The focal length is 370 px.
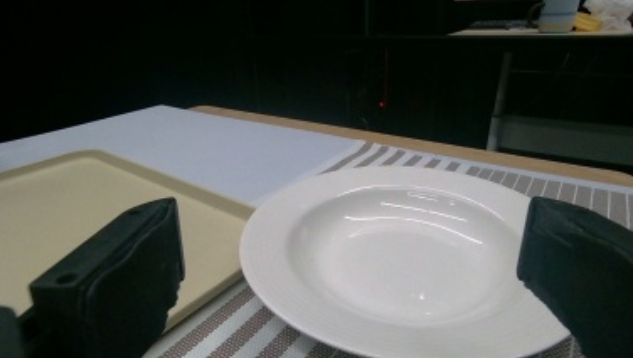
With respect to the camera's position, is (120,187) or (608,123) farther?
(608,123)

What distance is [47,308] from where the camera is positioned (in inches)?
2.17

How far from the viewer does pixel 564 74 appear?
1.582 metres

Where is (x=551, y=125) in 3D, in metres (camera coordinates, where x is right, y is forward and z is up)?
(0.977, 1.519, 0.224)

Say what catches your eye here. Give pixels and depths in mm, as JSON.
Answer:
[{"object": "plate", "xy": [398, 256], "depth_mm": 263}, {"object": "placemat", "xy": [297, 357], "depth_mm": 194}]

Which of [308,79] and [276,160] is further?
[308,79]

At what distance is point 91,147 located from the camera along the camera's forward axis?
54.0 centimetres

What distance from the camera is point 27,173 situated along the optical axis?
44.0 cm

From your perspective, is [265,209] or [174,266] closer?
[174,266]

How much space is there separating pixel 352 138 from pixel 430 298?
1.158 feet

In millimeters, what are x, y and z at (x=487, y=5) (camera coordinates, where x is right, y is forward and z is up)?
(697, 1501, 707)

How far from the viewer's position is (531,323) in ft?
0.571

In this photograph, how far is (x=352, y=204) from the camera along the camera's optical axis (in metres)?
0.307

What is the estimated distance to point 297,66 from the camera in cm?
181.3

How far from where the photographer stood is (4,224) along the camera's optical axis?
334mm

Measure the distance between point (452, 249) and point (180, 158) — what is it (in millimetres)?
359

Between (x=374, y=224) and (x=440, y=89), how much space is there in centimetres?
156.5

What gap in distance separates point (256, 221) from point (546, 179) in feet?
1.006
